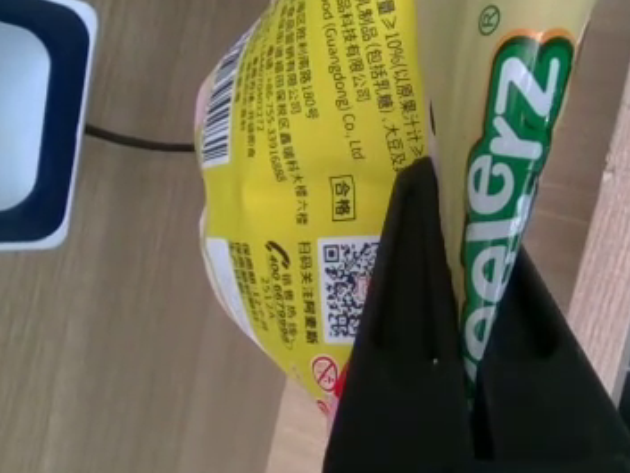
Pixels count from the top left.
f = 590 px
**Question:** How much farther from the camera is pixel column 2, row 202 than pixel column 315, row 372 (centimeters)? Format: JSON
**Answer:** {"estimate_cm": 8.4}

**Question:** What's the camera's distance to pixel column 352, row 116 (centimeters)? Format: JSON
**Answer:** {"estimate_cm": 11.0}

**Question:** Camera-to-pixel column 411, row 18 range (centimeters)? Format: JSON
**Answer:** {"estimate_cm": 9.6}

